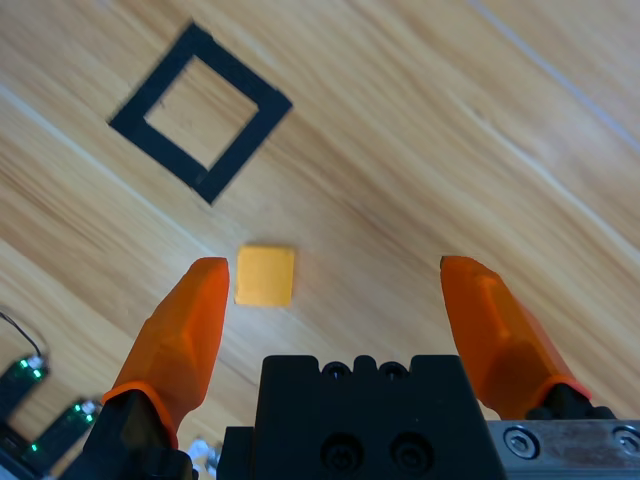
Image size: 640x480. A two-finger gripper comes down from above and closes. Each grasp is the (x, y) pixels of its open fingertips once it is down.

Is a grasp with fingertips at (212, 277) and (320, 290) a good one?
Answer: Yes

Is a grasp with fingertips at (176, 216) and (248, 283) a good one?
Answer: No

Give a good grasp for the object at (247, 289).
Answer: [[228, 269], [306, 276]]

